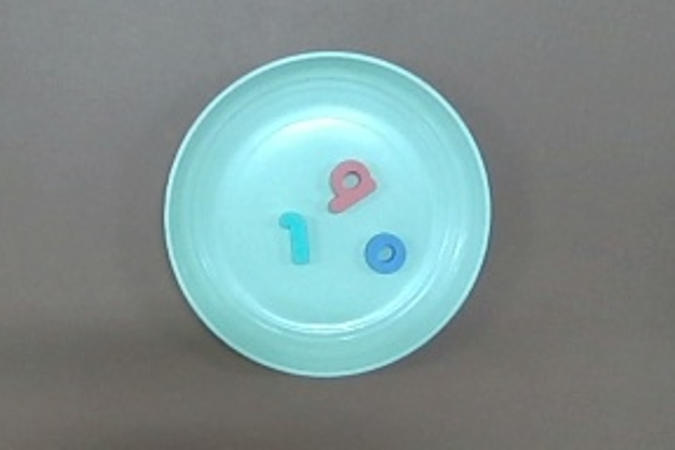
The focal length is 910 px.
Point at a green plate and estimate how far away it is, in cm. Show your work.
Pixel: (319, 273)
Edges: (212, 329), (443, 99)
Size in the image = sqrt((443 - 212)**2 + (329 - 99)**2) = 326 px
True size ~ 19.7 cm
Depth = focal length * true size / size in the image = 910 * 19.7 / 326 = 55.0 cm
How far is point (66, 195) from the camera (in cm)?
56.9
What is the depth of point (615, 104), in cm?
56.7
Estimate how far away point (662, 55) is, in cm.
56.3
